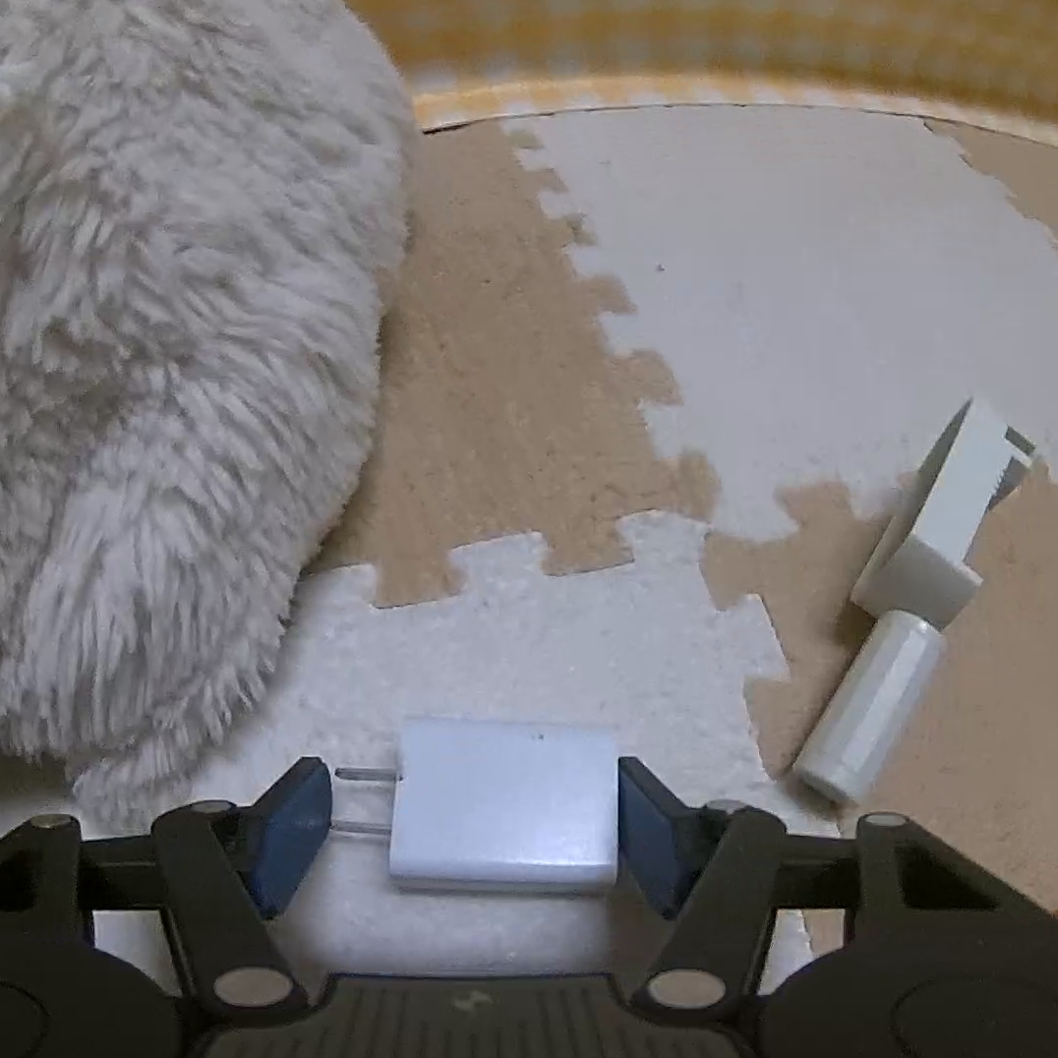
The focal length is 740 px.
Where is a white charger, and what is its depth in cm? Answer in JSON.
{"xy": [506, 806], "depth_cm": 14.2}
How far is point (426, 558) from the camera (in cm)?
20.0
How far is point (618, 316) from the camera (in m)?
0.243
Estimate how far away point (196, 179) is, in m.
0.124
